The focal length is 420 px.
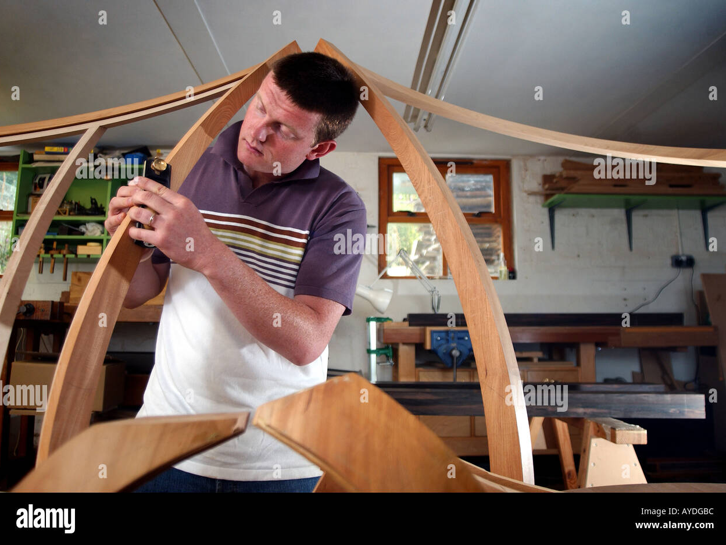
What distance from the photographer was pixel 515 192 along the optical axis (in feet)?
14.8

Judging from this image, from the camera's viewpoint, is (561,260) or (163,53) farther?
(561,260)

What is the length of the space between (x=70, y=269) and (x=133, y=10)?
2.88 metres

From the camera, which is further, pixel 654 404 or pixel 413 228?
pixel 413 228

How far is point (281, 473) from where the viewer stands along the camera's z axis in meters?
0.89

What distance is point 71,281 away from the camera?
3786 mm

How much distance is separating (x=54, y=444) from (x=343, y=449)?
1.37 feet

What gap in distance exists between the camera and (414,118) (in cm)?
379

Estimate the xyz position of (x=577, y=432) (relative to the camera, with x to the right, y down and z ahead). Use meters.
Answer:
(1.92, 1.43, 3.77)

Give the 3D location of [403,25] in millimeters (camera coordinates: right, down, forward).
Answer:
(251, -1548, 2653)

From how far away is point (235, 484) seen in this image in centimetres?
88

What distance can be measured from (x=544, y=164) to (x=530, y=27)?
7.16 ft

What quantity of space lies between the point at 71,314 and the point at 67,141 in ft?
5.59

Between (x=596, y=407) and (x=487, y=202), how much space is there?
9.67 feet

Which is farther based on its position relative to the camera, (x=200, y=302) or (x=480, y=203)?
(x=480, y=203)

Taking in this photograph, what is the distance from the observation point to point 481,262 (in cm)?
76

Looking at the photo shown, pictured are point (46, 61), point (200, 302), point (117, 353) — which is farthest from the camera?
point (117, 353)

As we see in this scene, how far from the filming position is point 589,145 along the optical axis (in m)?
0.78

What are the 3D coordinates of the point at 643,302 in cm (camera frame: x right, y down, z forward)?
(289, 30, 435)

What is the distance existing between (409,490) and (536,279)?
4.41 m

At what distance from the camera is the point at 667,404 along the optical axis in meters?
2.01

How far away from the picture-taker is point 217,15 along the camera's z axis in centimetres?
257

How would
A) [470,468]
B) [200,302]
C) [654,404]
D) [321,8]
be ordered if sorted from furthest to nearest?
[321,8]
[654,404]
[200,302]
[470,468]
